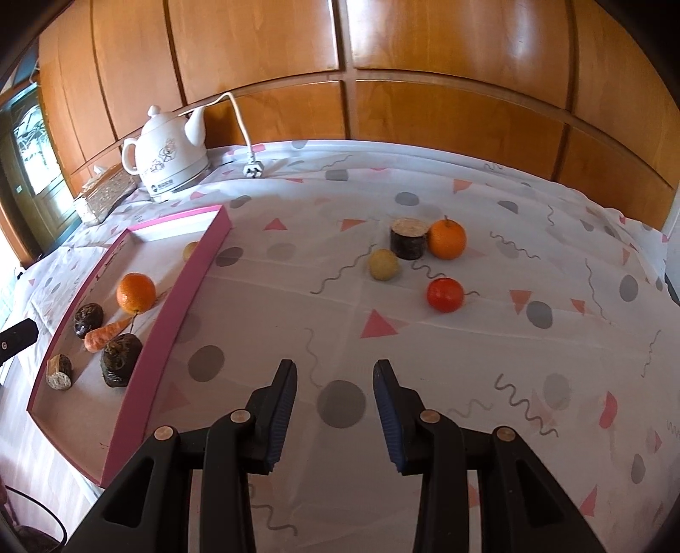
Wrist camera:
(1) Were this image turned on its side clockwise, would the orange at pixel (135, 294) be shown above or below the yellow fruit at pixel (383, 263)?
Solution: above
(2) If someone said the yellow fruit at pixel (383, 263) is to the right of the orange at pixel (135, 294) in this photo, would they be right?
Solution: yes
